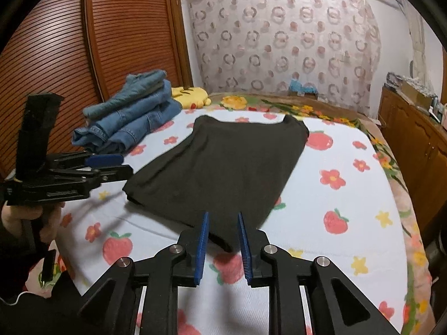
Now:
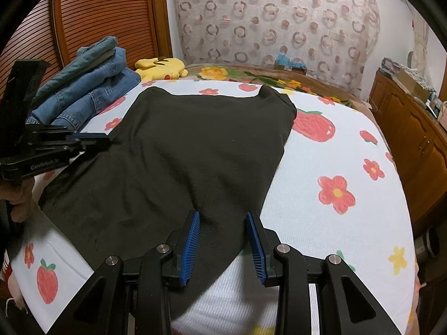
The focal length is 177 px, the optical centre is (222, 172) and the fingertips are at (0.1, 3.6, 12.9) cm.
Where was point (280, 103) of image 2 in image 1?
[298, 127]
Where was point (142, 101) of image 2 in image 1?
[202, 125]
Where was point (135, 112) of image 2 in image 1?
[198, 133]
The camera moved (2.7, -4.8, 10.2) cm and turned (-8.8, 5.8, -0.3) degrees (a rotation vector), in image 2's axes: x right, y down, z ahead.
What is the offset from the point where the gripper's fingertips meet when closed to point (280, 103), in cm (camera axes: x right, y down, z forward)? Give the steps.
In image 1: (298, 127)
Lens distortion: small
Corrected for the turn = (298, 127) rotated by (8.8, -5.8, 0.3) degrees = (281, 99)
Parallax in y = 99 - 103 = -4 px, too small to triangulate
Depth ≈ 22.6 cm
Right of the camera ≈ 8.3 cm
Down from the camera ≈ -9.7 cm
From the fingertips = (right, down, depth) - fingertips = (8.3, -9.7, 22.6) - (0.1, 3.6, 12.9) = (8.2, -13.3, 9.7) cm
Would closing now pinch that exact spot? no
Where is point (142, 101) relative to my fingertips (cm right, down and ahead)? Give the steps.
In image 1: (202, 125)
Lens distortion: too large to triangulate
Depth ≈ 23.3 cm
Right of the camera ≈ -12.2 cm
Down from the camera ≈ -10.7 cm
From the fingertips = (right, down, depth) - fingertips = (-12.2, -10.7, 23.3) - (0.1, 3.6, 12.9) = (-12.3, -14.3, 10.4) cm
Would closing now pinch that exact spot? no
